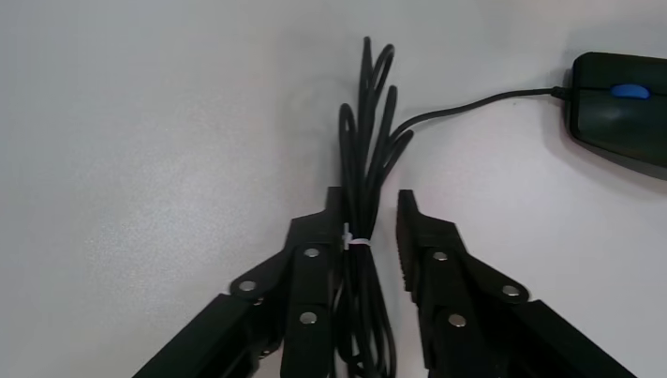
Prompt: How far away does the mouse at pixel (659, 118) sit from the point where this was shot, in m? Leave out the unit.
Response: 0.193

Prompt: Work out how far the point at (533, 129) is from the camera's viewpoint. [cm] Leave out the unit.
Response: 20.0

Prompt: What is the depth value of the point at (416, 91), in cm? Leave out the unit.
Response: 19.9

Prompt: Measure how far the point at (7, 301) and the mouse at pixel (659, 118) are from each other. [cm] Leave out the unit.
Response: 29.8

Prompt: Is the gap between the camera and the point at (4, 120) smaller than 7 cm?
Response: no

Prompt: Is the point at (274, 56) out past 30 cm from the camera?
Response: no

